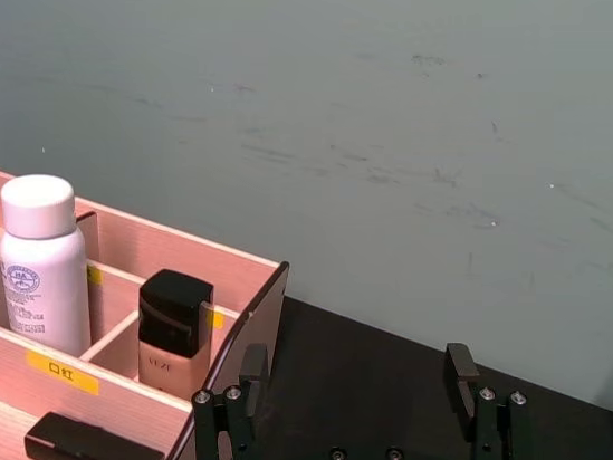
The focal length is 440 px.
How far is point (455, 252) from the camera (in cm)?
45.4
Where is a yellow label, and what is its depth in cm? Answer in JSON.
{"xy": [57, 370], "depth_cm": 25.3}
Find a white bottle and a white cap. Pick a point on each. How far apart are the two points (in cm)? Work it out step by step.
White bottle: pixel (42, 255), depth ≈ 24.9 cm
White cap: pixel (38, 202), depth ≈ 24.0 cm
Offset across the image ≈ 3.0 cm
Depth offset = 24.9 - 24.0 = 0.9 cm
Distance = sqrt(offset across the image^2 + depth offset^2) = sqrt(3.0^2 + 0.9^2) = 3.1 cm
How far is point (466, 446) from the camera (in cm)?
37.6
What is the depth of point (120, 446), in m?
0.254
